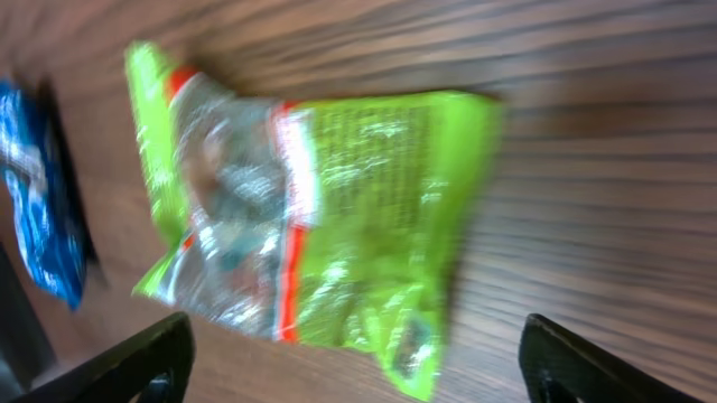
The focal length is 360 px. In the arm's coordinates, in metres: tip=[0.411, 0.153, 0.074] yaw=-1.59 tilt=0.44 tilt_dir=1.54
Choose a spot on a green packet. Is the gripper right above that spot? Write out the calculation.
Green packet: pixel (312, 194)
Where the gripper would land: (423, 226)
Gap right in the image ≈ -0.046 m
Gap up in the image ≈ 0.009 m
Image right, in the arm's axes = (cos(yaw), sin(yaw)) = (cos(-1.59), sin(-1.59)) = (-0.019, -1.000)
Image up, in the arm's axes = (-sin(yaw), cos(yaw)) = (1.000, -0.019)
Move = gap right × image right + gap up × image up = -0.046 × (-0.019, -1.000) + 0.009 × (1.000, -0.019) = (0.010, 0.046) m
Goal = tip + move = (0.411, 0.153) + (0.010, 0.046) = (0.421, 0.199) m
Distance to move = √(0.010² + 0.046²) = 0.047 m
Lined up (within 0.02 m)? 0.047 ≥ 0.02, so no
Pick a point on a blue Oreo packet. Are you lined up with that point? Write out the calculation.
Blue Oreo packet: pixel (48, 224)
Where the gripper would land: (423, 226)
Gap right in the image ≈ -0.291 m
Gap up in the image ≈ -0.063 m
Image right, in the arm's axes = (cos(yaw), sin(yaw)) = (cos(-1.59), sin(-1.59)) = (-0.019, -1.000)
Image up, in the arm's axes = (-sin(yaw), cos(yaw)) = (1.000, -0.019)
Move = gap right × image right + gap up × image up = -0.291 × (-0.019, -1.000) + (-0.063) × (1.000, -0.019) = (-0.057, 0.292) m
Goal = tip + move = (0.411, 0.153) + (-0.057, 0.292) = (0.354, 0.445) m
Distance to move = √((-0.057)² + 0.292²) = 0.298 m
Lined up (within 0.02 m)? 0.298 ≥ 0.02, so no
